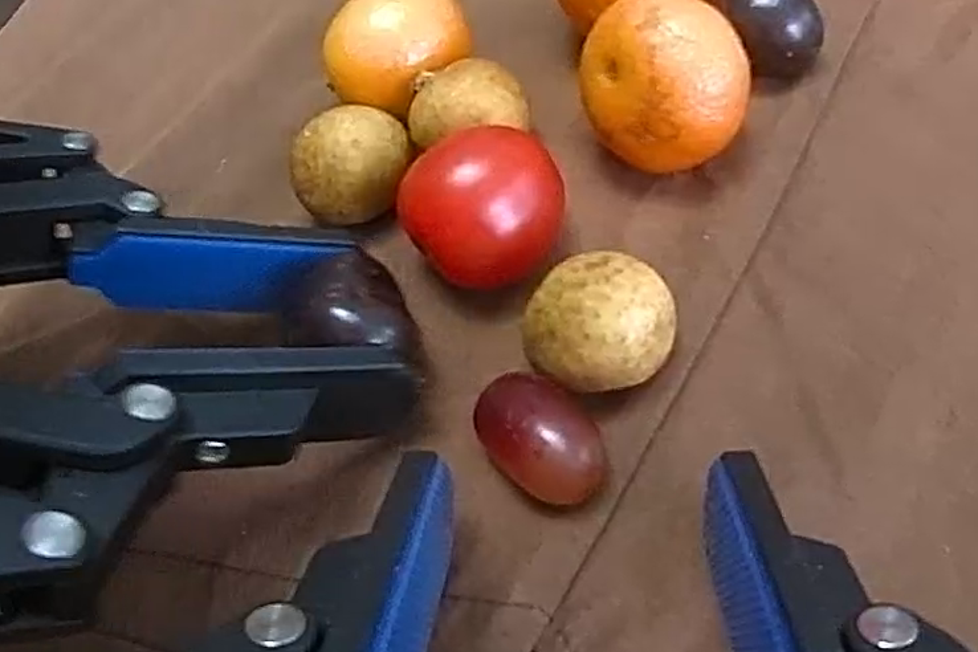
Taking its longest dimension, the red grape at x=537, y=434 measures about 2.6 centimeters.
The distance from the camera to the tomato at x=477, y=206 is 15.1 centimeters.
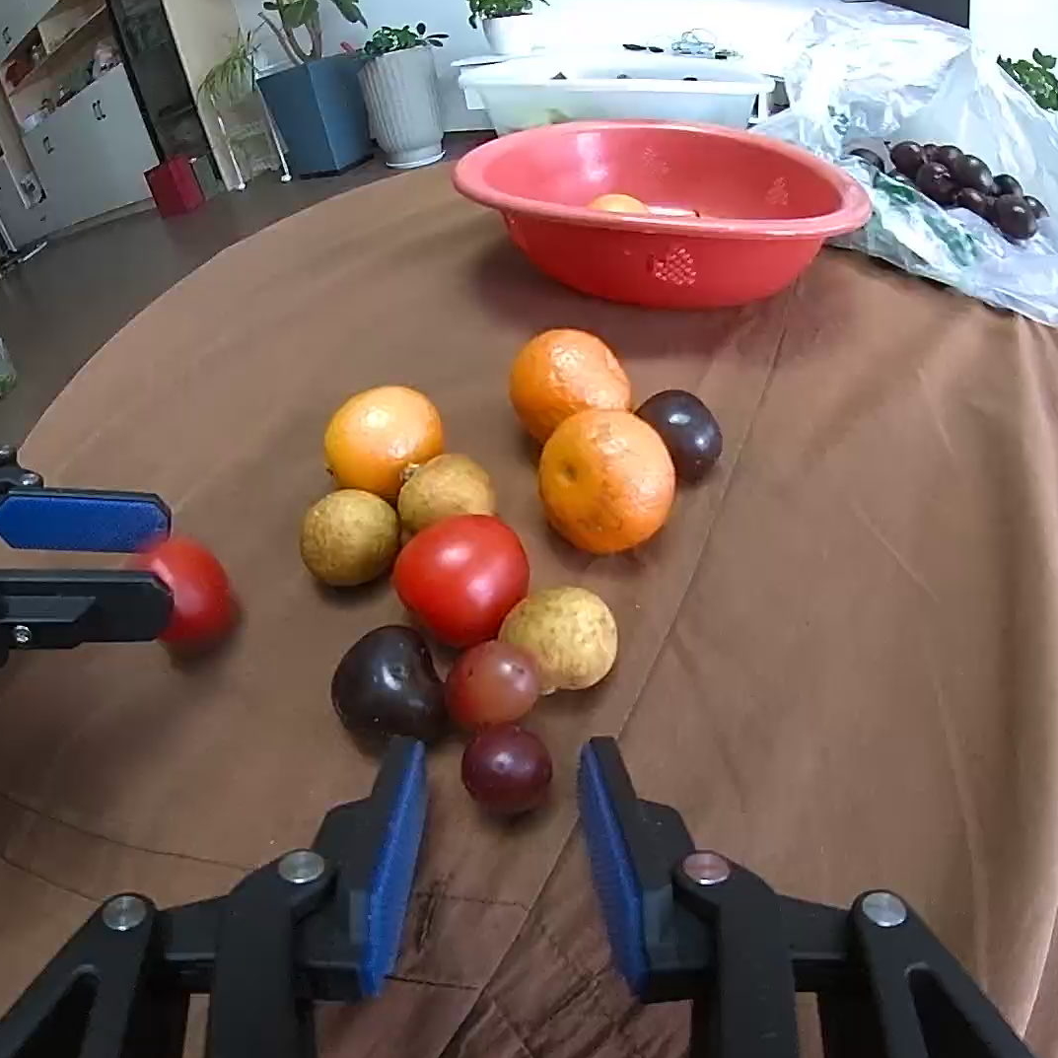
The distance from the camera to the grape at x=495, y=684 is 11.8 centimeters.
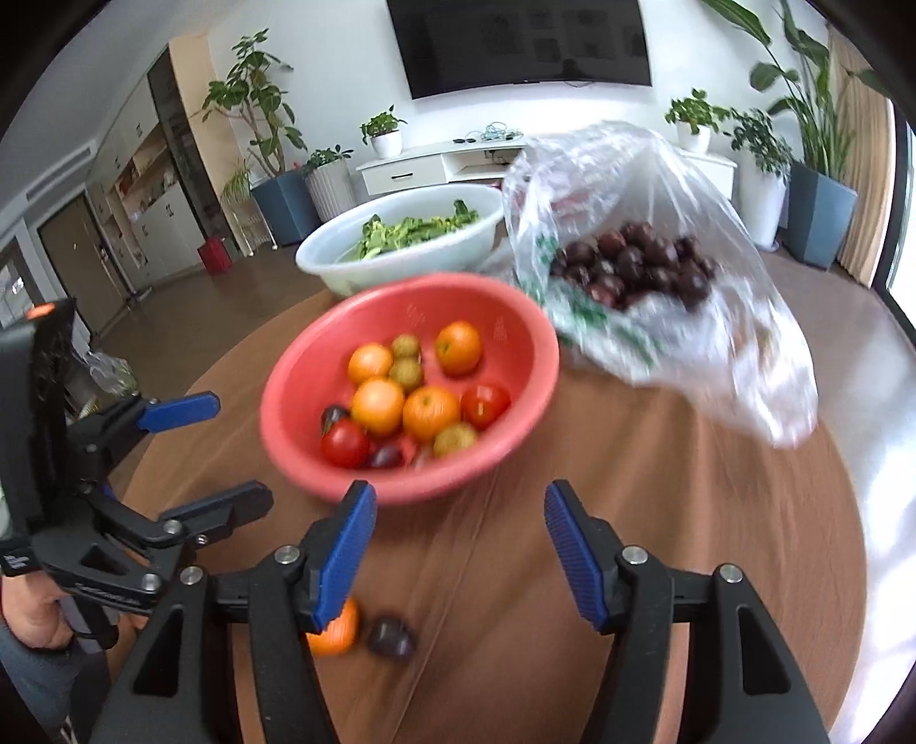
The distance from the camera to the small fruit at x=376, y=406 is 22.5 centimeters.
